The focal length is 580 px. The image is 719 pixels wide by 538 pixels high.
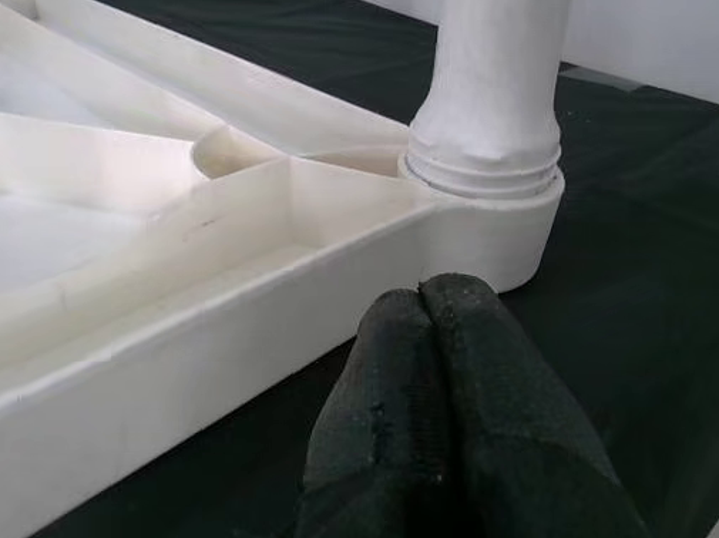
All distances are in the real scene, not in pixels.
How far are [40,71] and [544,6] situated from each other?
1.075ft

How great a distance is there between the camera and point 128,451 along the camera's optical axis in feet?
0.46

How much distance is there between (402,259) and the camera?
0.598 feet

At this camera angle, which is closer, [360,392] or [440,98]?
[360,392]

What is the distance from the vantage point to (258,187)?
19.9 centimetres

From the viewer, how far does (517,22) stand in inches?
6.55

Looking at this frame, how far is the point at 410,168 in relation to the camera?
0.20 m

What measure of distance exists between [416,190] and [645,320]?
0.10 meters

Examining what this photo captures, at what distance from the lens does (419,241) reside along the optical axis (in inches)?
7.29

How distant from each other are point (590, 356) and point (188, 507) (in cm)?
12.8

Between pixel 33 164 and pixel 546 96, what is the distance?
0.20 metres

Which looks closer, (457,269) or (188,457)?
(188,457)

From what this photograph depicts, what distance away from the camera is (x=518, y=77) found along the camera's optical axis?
17.6 cm

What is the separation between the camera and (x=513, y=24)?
16.7 cm

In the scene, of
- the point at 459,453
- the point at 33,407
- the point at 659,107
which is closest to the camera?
the point at 459,453

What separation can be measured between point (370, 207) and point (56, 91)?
24.7 cm

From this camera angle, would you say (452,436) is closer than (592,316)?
Yes

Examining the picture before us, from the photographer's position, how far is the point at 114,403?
0.13m

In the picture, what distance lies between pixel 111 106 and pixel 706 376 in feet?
0.98

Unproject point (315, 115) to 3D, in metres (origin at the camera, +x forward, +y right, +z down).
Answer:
(0.267, -0.020, -0.071)

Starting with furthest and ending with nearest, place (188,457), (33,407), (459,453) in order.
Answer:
(188,457)
(33,407)
(459,453)

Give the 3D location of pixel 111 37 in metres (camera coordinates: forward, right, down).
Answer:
(0.399, -0.170, -0.159)

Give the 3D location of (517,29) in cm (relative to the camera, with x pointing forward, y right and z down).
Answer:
(16.7, 4.7, -7.1)
